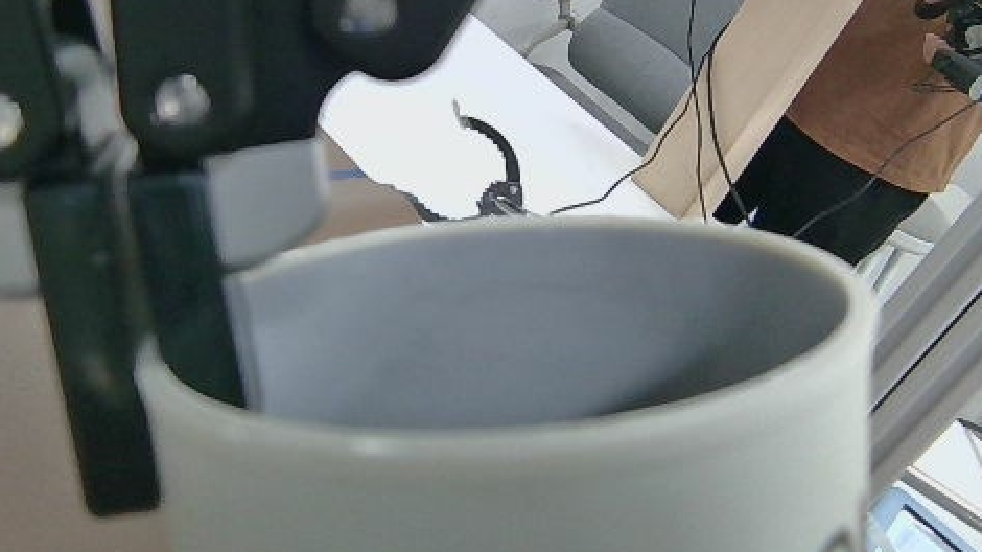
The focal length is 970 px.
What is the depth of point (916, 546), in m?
0.840
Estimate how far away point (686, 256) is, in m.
0.148
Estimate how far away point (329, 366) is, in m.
0.148
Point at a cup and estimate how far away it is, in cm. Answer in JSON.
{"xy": [533, 448], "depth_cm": 8.4}
